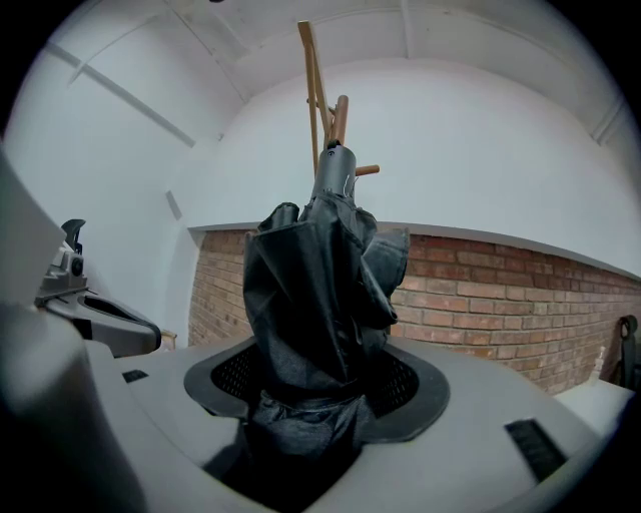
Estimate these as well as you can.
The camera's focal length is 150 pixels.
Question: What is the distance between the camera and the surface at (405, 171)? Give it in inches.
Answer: around 17.9 inches

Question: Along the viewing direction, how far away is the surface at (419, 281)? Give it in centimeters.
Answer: around 48.9 centimeters

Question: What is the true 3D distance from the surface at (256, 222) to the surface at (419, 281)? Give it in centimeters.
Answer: around 70.4 centimeters

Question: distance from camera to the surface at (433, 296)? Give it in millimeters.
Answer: around 460 millimeters

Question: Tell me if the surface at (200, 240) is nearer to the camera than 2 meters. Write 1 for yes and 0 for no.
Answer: 1

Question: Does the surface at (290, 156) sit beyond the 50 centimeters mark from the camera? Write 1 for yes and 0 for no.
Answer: 1

